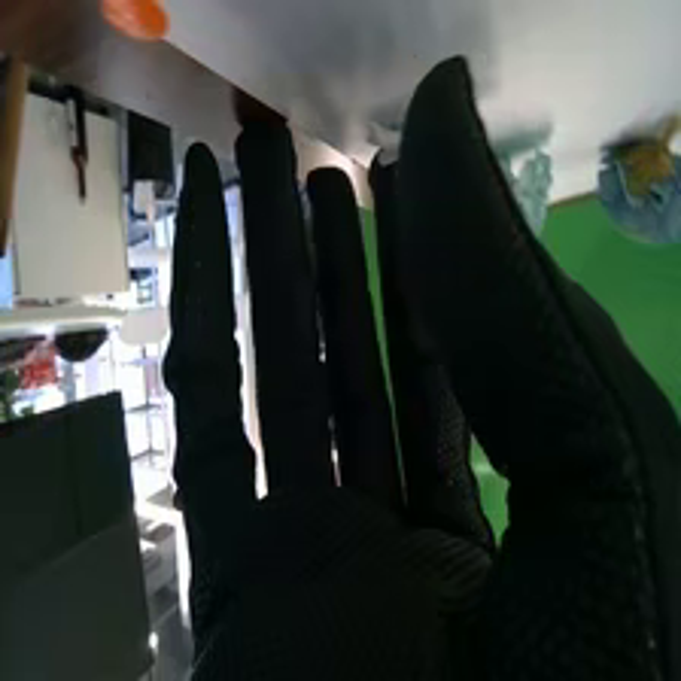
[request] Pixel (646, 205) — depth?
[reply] Roughly 17.0 centimetres.
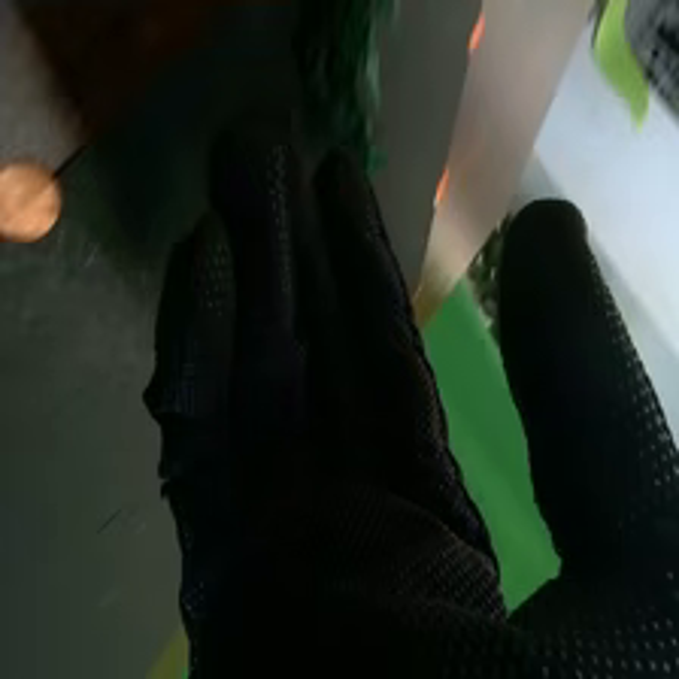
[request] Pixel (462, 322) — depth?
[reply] Roughly 133.9 centimetres.
